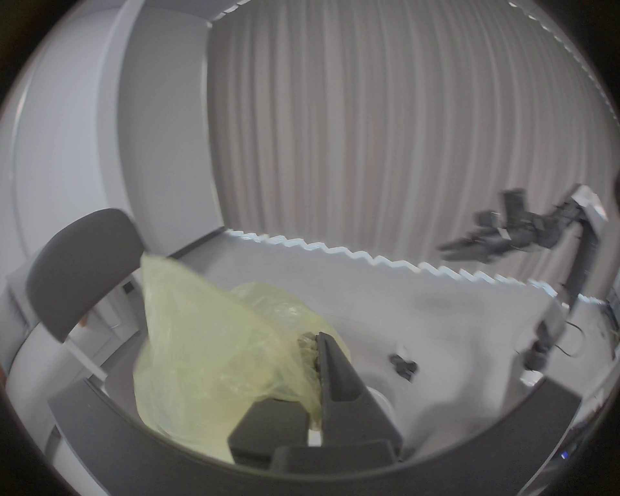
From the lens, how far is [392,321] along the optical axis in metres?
0.873

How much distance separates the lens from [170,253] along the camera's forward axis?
140.6 centimetres

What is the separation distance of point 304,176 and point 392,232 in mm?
868

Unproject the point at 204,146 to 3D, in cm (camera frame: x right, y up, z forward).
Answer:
(-121.9, 116.2, 150.9)

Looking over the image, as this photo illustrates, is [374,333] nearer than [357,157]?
Yes

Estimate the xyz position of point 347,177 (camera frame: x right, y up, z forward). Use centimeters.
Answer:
(28.0, 56.0, 123.4)

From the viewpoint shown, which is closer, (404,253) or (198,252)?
(404,253)

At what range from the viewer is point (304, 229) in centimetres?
160.5

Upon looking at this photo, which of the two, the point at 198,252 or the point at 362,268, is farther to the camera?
the point at 198,252

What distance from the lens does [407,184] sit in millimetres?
1058

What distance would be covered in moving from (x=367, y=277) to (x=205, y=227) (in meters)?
1.830

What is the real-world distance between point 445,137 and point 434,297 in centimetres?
109.9

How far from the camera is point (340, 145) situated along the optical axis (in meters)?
1.120

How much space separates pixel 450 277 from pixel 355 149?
4.224ft

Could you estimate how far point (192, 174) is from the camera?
1.474m

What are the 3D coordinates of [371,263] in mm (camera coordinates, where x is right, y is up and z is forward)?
(515, -131, 1389)

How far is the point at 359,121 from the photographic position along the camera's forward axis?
98.1 cm

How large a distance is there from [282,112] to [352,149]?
66.5 cm

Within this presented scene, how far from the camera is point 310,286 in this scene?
118.4 cm

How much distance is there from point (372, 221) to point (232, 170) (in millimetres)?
1509

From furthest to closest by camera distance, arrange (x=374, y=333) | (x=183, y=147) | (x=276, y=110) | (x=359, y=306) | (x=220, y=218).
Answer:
(x=220, y=218) → (x=183, y=147) → (x=276, y=110) → (x=359, y=306) → (x=374, y=333)

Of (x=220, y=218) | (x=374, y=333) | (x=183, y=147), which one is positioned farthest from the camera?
(x=220, y=218)

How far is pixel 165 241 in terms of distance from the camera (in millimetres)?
1334
